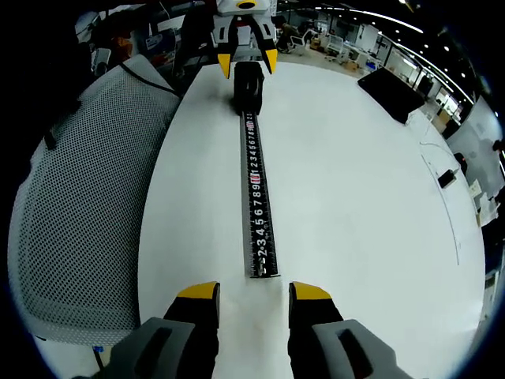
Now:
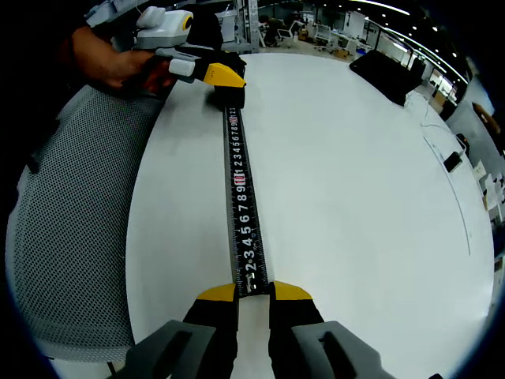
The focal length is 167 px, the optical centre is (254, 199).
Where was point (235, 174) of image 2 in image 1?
[251, 173]
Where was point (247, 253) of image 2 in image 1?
[260, 242]
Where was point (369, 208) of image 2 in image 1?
[366, 215]
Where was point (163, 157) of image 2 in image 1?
[181, 153]
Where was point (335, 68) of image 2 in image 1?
[345, 83]
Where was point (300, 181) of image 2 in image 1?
[307, 185]
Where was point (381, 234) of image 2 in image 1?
[375, 238]
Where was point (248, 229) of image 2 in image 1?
[261, 221]
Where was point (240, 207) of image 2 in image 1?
[255, 202]
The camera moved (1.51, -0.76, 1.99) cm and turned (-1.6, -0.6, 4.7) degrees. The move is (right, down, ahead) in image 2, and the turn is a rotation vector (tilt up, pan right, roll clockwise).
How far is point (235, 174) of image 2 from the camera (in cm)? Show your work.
Match in image 1: (251, 173)
Lens distortion: small
With the camera's turn undone = (251, 173) rotated by (1.6, 0.6, -4.7) degrees = (250, 168)
Parallax in x = 250 − 235 = 15 px
Pixels from centre = 250 − 254 = -4 px
Depth = (focal length × move right − pixels from centre × move ahead) ÷ parallax = (167 × 1.51 − (-4) × 1.99) ÷ 15 = (252.17 − (-7.96)) ÷ 15 = 260.13 ÷ 15 = 17.3 cm
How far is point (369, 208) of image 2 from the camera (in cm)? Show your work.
Match in image 1: (366, 215)
Lens distortion: too large to triangulate
Depth by eye ≈ 15.3 cm
